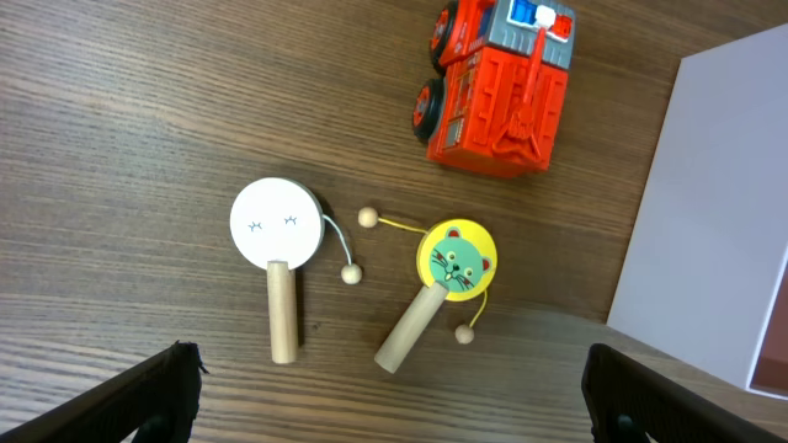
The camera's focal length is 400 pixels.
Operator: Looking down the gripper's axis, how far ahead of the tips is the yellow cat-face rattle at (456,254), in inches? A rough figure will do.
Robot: 5 in
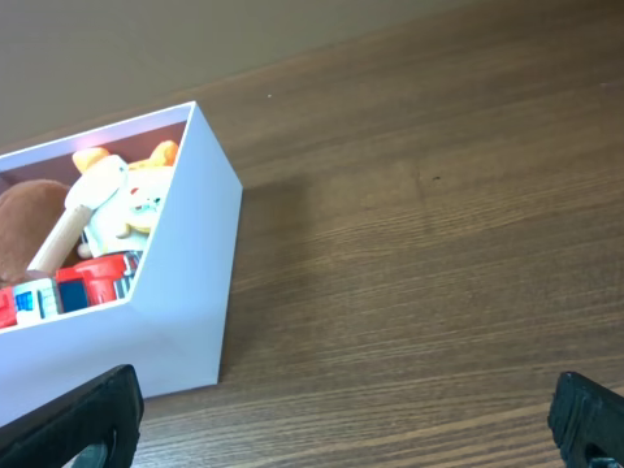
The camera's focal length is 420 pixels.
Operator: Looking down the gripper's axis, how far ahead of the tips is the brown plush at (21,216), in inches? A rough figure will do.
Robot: 7 in
